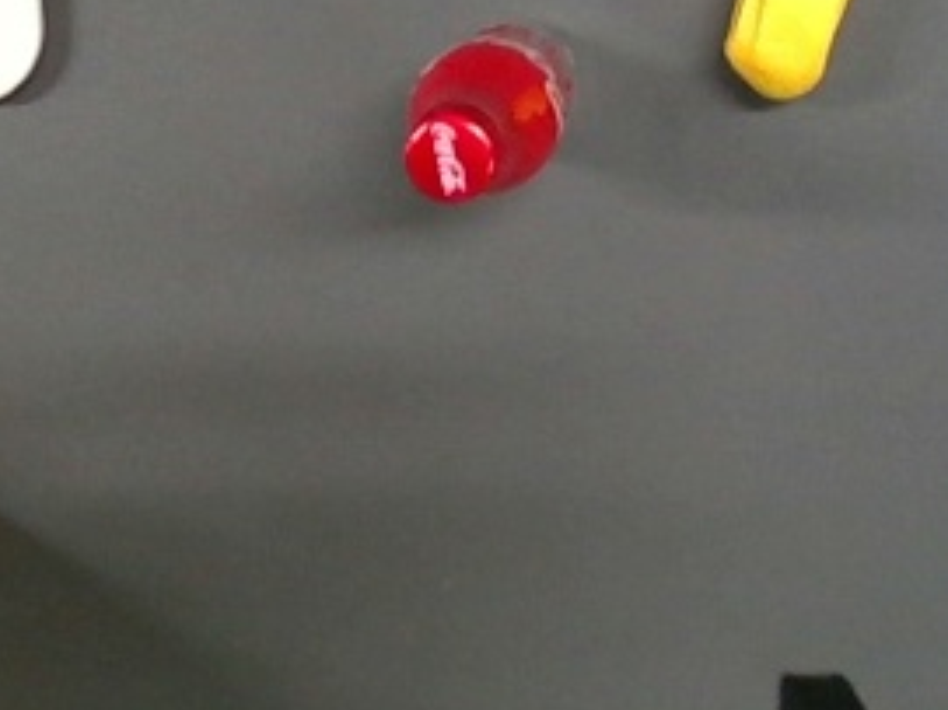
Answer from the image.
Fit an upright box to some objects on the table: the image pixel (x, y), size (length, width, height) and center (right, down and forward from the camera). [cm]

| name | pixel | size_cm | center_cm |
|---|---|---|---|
| red bottle | [487, 113] | [4.3, 4.1, 18.3] | [1.2, -9.2, 46.1] |

